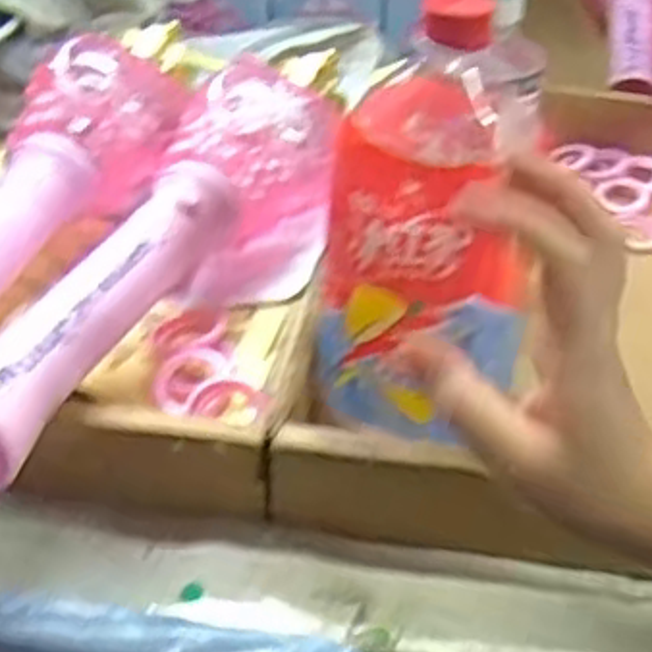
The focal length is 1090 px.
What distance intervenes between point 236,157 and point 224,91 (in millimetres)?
48

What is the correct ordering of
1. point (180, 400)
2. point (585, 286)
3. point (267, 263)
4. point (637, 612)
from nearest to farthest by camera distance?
point (585, 286), point (637, 612), point (180, 400), point (267, 263)

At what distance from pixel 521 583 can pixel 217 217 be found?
224 mm

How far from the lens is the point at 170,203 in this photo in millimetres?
531

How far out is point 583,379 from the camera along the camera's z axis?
361 mm

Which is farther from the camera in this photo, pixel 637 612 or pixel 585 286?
pixel 637 612

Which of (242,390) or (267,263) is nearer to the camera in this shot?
(242,390)

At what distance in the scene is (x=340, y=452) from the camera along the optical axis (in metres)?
0.469

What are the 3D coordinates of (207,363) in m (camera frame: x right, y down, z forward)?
(-0.056, 0.017, 0.535)

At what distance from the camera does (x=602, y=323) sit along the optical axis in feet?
1.195

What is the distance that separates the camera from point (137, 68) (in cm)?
63.3

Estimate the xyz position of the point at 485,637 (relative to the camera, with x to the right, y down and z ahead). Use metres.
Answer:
(0.068, 0.131, 0.468)

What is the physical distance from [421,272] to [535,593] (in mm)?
150

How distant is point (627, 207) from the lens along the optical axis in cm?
70.8

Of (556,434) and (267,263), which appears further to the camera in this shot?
(267,263)

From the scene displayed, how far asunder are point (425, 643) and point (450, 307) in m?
0.140

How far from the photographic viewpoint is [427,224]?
45.3 cm

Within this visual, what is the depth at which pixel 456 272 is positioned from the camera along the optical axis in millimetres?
461

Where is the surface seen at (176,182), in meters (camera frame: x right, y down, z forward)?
(-0.073, -0.071, 0.538)

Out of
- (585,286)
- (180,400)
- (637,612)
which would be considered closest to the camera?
(585,286)

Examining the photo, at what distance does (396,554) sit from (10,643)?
0.529ft

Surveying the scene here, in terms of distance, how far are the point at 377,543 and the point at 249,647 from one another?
0.282ft

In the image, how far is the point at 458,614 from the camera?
0.477 m
